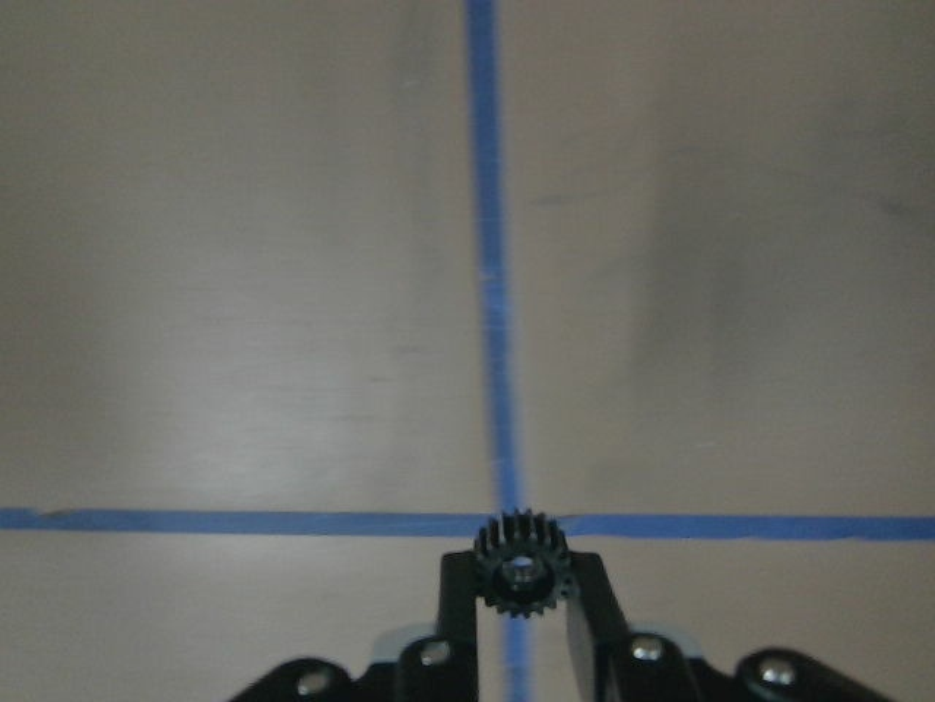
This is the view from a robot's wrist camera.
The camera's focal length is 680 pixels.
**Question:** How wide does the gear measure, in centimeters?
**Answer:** Approximately 2.1 cm

